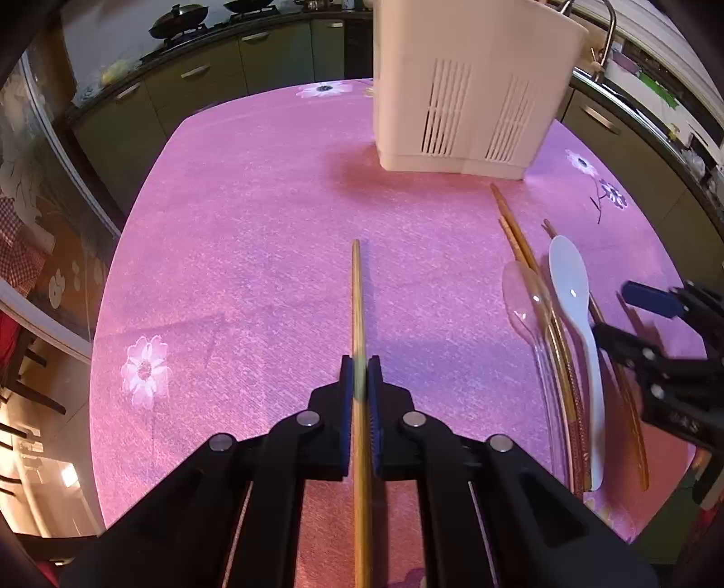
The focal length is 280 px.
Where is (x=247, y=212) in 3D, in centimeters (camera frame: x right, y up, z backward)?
(-7.9, 6.0, -17.9)

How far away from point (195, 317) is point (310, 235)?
8.6 cm

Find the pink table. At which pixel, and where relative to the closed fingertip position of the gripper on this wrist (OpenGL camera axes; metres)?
(225,216), offset (-0.096, 0.093, -0.047)

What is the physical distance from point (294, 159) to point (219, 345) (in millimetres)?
160

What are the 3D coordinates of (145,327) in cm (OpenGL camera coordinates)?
(-13.4, -1.9, -13.6)

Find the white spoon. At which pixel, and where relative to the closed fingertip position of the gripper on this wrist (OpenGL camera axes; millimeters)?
(572, 290), offset (138, 39, -11)

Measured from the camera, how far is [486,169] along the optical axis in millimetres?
194

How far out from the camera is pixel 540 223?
18.0cm

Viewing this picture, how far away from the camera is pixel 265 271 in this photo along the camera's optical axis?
0.16 metres

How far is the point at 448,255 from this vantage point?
6.37 inches

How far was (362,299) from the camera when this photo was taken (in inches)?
5.75

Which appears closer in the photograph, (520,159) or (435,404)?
(435,404)

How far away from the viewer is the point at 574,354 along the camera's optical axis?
0.13 meters

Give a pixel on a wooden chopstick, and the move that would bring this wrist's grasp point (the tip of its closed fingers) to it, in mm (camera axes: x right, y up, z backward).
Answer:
(357, 293), offset (-1, 37, -15)

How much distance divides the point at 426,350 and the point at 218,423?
111mm

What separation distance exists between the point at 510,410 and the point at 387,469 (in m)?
0.09

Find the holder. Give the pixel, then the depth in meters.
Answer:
(467, 90), 0.131 meters

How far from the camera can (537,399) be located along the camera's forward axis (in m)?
0.12

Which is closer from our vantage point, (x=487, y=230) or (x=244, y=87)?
(x=487, y=230)

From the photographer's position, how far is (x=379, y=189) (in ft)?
0.62
